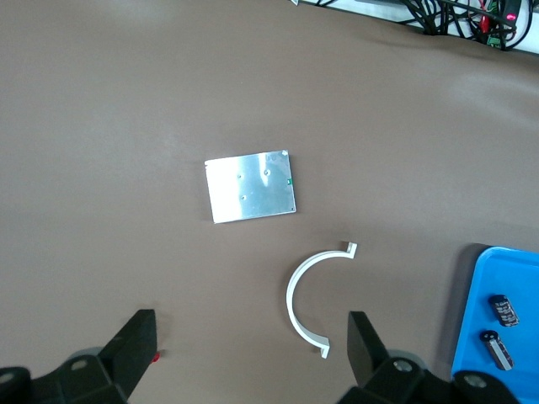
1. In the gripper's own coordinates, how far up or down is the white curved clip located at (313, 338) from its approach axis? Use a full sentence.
The TCP, moving up or down in the tool frame to center on the white curved clip located at (313, 338), needs to go 8 in down.
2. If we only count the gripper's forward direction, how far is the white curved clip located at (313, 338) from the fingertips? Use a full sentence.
The white curved clip located at (313, 338) lies ahead of the gripper tips, along the gripper axis, by 14 in.
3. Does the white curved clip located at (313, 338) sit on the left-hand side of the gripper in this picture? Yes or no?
No.
